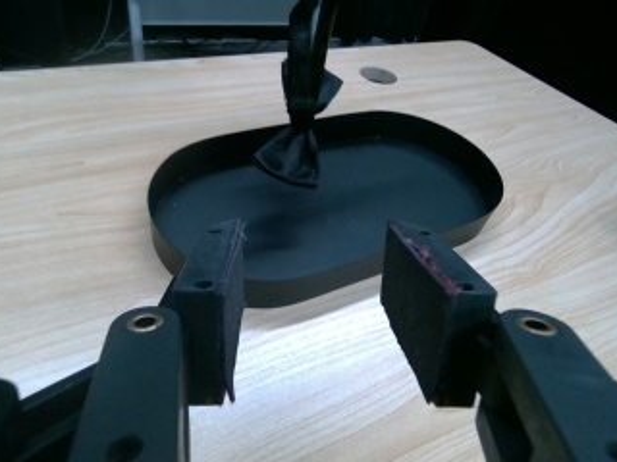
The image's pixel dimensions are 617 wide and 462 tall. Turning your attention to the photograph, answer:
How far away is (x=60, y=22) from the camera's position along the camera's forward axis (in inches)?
50.08

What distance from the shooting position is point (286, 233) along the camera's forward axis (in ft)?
1.020

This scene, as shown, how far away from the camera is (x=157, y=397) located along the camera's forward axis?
2.07 inches

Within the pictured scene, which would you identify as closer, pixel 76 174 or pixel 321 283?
pixel 321 283

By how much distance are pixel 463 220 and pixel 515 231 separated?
0.045 m

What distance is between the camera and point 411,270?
0.090m

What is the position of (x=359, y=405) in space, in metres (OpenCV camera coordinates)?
(0.027, 0.096, 0.233)

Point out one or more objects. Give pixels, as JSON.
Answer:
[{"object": "bow tie", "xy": [295, 153]}, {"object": "tray", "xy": [461, 218]}]

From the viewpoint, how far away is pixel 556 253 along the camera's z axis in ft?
1.177

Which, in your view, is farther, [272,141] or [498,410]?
[272,141]

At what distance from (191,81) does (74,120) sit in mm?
139

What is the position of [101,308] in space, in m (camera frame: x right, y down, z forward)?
(-0.124, 0.047, 0.240)

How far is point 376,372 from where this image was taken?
249 mm

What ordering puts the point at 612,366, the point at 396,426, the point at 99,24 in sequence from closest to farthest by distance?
the point at 396,426 < the point at 612,366 < the point at 99,24

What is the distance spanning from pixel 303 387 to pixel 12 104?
366 millimetres

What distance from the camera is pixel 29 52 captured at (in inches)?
54.42

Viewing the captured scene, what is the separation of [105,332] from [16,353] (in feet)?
0.149

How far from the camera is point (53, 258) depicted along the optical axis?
0.257 metres
